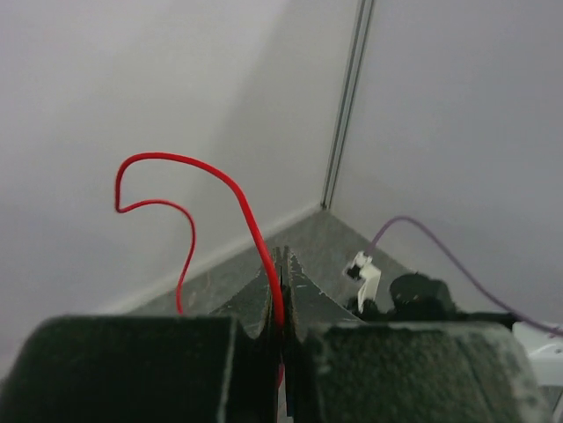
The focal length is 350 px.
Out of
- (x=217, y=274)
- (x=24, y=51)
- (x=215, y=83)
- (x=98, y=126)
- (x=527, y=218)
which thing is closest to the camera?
(x=24, y=51)

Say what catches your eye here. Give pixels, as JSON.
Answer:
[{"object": "red cable", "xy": [168, 158]}]

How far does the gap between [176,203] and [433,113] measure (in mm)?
593

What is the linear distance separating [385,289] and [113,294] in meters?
0.634

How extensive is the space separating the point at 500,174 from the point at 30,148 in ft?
2.741

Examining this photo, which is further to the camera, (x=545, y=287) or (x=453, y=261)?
(x=453, y=261)

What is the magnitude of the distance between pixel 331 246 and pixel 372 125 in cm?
34.1

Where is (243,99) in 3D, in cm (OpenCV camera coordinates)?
(-8.9, -23.1, 70.3)

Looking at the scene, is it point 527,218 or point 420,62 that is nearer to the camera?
point 527,218

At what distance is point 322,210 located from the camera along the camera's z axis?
1.102 metres

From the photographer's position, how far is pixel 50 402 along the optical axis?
3.0 cm

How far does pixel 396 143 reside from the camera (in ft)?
2.818

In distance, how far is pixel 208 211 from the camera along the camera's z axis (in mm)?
804

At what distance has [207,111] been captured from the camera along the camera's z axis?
2.171ft

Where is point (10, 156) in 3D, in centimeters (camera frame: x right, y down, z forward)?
(-39.2, -7.9, 48.4)

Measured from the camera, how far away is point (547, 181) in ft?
2.107

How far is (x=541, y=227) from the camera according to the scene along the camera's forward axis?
2.227 ft

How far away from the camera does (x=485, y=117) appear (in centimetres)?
68.2
